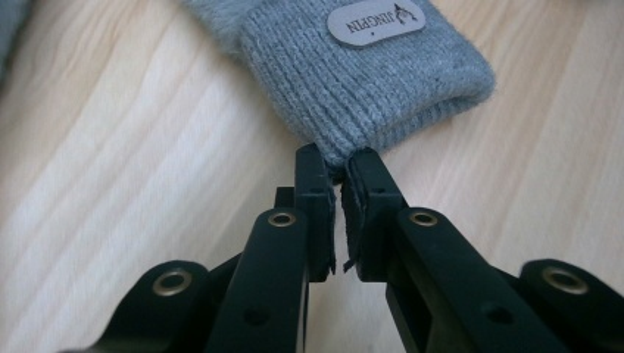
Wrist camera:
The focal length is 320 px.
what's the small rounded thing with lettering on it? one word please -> label
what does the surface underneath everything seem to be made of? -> it looks like light-coloured wood.
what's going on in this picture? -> a black two-fingered gripper is at the edge of a grey ribbed knit item, maybe a glove or mitten, lying on a pale wood-grain surface.
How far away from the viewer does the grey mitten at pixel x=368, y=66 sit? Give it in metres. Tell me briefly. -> Estimated at 0.113 m.
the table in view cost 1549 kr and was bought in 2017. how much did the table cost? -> the table cost 1549 kr.
